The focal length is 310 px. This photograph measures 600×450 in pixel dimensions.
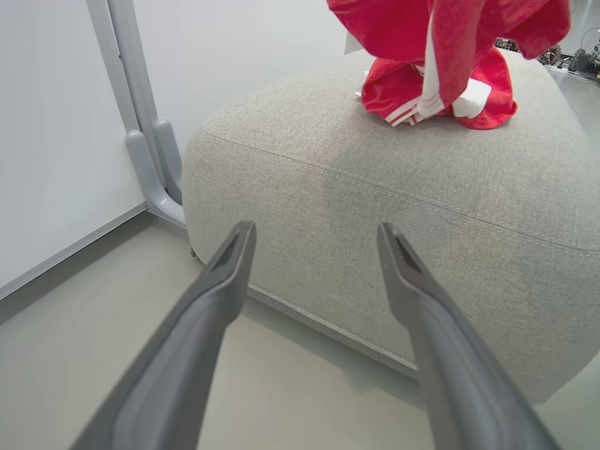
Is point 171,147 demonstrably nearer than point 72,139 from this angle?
No

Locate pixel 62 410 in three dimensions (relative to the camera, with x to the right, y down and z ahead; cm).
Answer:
(-33.4, 26.3, 42.5)

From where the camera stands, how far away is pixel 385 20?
24.8cm

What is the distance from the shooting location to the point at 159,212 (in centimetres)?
66.8

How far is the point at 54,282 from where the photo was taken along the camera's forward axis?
0.593 m

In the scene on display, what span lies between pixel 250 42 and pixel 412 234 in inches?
28.56

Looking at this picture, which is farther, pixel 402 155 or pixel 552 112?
pixel 552 112

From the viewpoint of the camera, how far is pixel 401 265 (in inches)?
3.30

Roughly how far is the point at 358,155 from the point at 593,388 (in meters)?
0.556

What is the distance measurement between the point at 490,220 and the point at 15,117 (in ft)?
2.047

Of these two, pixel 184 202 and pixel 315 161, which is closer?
pixel 315 161

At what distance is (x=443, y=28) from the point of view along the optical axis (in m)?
0.223

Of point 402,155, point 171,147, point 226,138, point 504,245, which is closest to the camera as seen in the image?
point 504,245

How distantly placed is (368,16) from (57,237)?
0.602 m

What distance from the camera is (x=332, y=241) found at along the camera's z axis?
334 mm

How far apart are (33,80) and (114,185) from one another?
0.719ft

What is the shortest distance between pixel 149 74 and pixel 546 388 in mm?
776

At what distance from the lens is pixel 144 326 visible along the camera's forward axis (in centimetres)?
53.1

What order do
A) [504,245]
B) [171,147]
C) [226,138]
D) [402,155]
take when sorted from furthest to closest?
[171,147]
[226,138]
[402,155]
[504,245]

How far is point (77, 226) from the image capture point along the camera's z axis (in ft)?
1.847

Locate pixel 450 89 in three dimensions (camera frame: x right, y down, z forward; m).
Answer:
(0.137, -0.124, 0.268)

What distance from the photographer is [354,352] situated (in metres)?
0.512

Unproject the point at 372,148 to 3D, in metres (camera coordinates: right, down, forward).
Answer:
(0.080, -0.085, 0.331)
